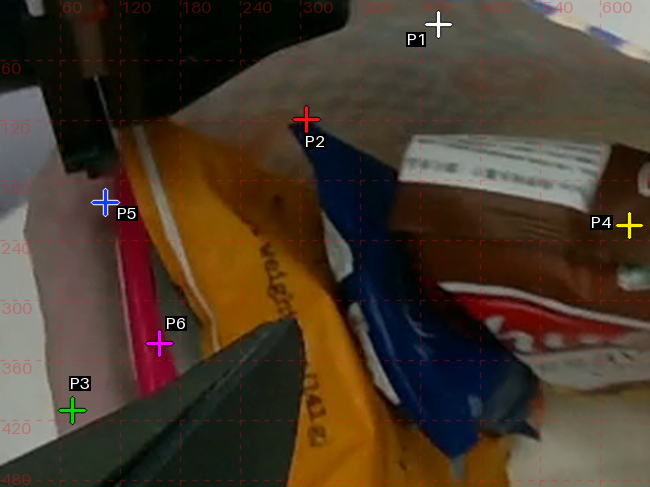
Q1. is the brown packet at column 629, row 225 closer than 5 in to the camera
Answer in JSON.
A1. {"value": false}

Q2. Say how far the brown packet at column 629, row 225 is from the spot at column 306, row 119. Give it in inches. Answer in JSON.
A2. {"value_in": 5.2}

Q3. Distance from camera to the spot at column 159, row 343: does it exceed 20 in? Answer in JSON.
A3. {"value": false}

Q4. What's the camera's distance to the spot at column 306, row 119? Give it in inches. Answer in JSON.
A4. {"value_in": 14.3}

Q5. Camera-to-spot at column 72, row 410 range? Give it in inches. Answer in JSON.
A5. {"value_in": 13.1}

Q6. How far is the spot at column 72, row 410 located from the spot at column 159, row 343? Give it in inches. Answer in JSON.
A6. {"value_in": 1.4}

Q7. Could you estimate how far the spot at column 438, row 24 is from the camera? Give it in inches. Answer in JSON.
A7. {"value_in": 13.4}

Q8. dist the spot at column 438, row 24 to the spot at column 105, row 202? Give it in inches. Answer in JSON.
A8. {"value_in": 5.3}

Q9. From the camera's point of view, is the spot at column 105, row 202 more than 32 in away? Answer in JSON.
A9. {"value": false}

